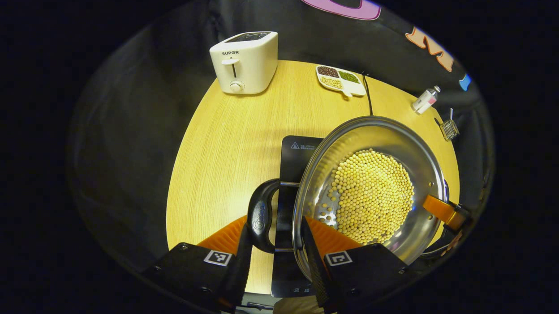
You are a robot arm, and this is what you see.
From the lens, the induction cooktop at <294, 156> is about 0.218 m away.
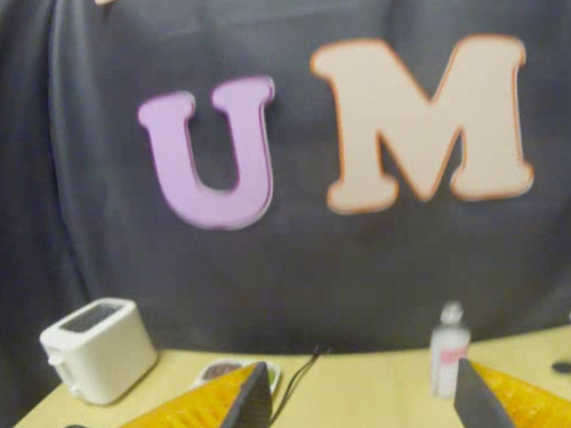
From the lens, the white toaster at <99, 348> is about 0.551 m away.
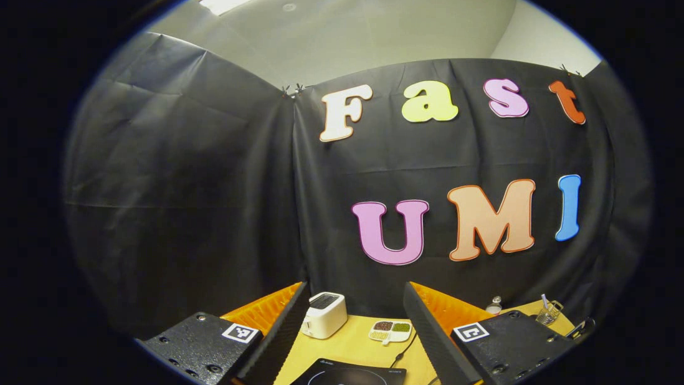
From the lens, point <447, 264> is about 0.597 m away.
